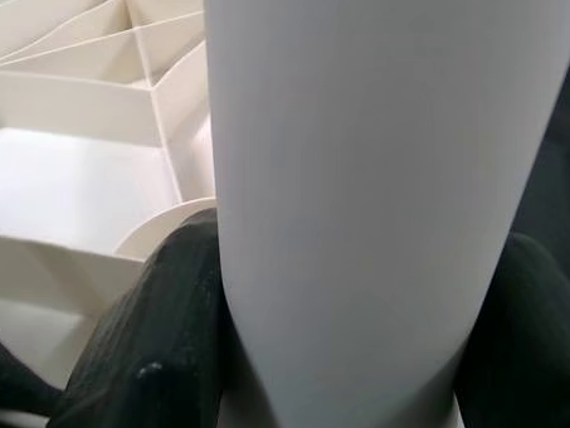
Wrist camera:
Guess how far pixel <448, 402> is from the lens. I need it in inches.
about 3 inches
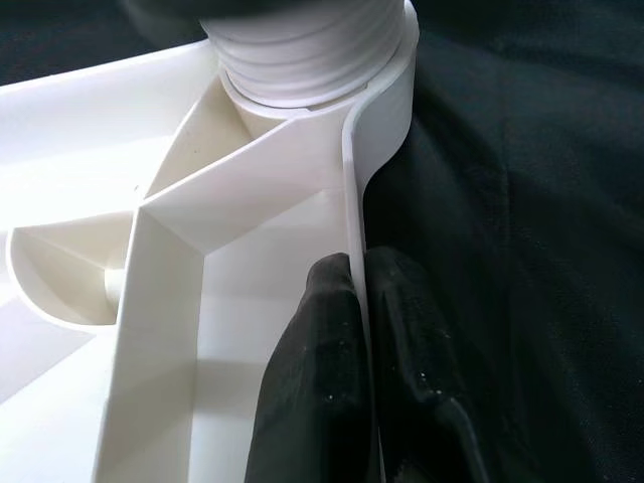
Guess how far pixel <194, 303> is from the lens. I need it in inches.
about 6 inches
